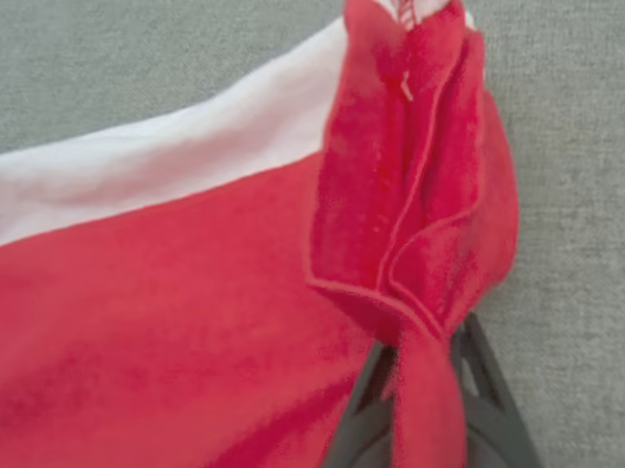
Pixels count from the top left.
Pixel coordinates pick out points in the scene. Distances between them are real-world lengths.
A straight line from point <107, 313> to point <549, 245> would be 0.095 meters long.
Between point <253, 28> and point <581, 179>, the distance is 0.116 meters.
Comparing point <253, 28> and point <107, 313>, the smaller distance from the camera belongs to point <107, 313>.
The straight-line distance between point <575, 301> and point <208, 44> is 0.141 meters.
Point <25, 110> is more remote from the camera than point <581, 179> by 0.078 meters.
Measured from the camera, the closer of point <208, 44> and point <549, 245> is point <549, 245>.
